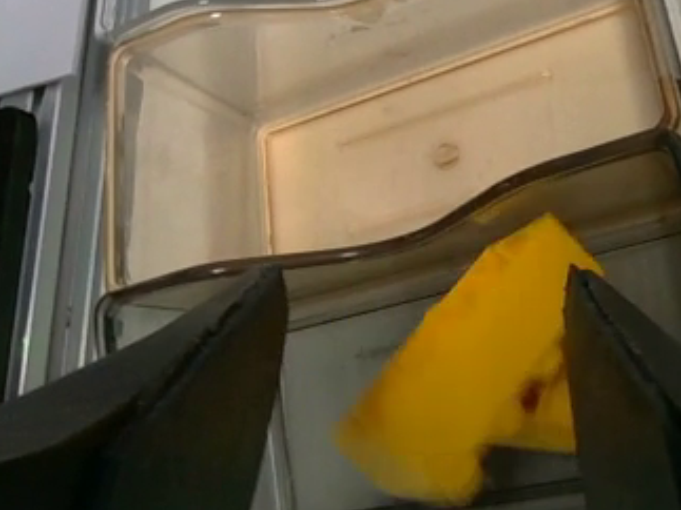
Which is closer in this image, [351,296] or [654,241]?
[654,241]

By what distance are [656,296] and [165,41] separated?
0.532ft

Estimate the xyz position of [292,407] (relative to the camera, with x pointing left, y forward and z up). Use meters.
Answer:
(0.015, 0.273, -0.049)

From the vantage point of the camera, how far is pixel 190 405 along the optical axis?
0.104 metres

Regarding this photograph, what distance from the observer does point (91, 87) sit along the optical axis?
37.1 centimetres

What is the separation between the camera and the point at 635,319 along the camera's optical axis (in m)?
0.115

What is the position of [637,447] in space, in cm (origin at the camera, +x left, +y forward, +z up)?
(-3.4, 9.1, -2.2)

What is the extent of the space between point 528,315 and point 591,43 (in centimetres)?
10.4

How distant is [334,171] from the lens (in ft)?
0.939

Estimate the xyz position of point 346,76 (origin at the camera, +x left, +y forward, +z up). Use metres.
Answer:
(-0.002, 0.281, 0.061)

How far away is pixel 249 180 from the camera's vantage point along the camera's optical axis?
11.80 inches

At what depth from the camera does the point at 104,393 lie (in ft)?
0.309

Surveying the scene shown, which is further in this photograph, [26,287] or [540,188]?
[26,287]

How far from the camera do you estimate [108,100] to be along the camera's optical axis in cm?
25.8

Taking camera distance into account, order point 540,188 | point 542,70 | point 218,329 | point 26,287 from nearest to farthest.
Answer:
1. point 218,329
2. point 540,188
3. point 542,70
4. point 26,287

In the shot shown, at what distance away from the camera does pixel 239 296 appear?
13.1 cm

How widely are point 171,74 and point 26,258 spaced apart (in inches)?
5.15

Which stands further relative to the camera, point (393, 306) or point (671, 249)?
point (393, 306)

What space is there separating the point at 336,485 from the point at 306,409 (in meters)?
0.026

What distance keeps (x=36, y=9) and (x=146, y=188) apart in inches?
7.53

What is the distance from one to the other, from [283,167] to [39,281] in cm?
12.3

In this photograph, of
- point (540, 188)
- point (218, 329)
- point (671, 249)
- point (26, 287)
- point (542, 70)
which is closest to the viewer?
point (218, 329)

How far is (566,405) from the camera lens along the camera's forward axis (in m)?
0.185
